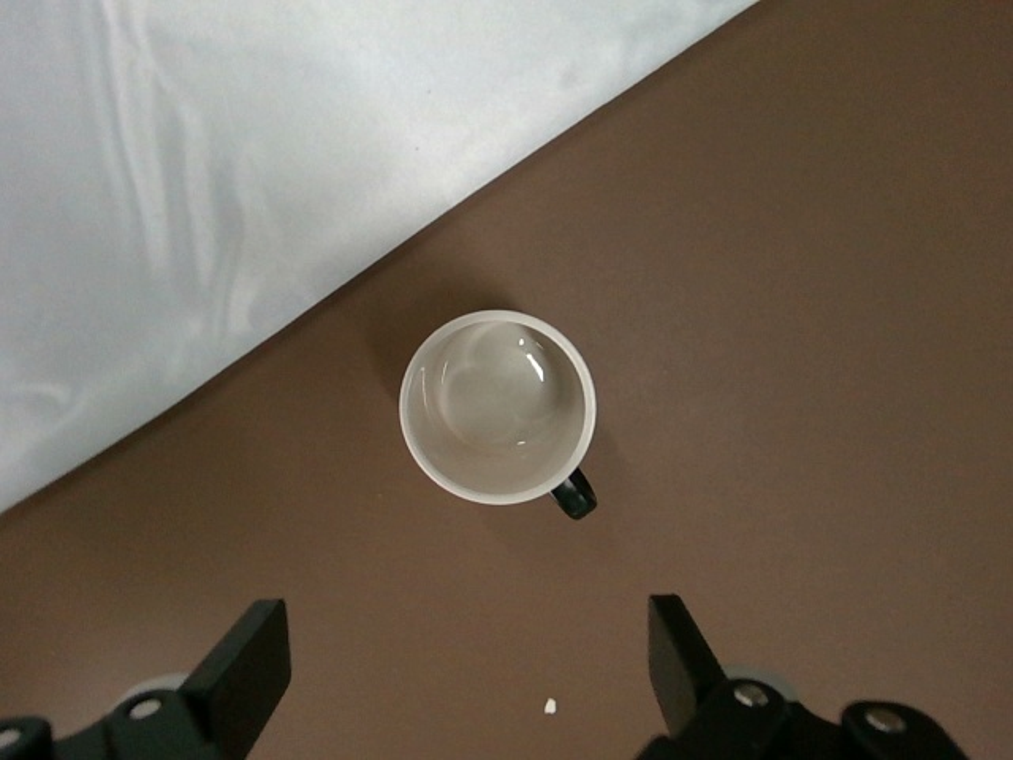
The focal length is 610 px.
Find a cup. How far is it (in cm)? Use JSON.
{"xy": [497, 388], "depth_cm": 37.9}
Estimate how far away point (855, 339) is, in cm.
37.4
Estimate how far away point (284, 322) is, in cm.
37.5
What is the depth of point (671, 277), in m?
0.371
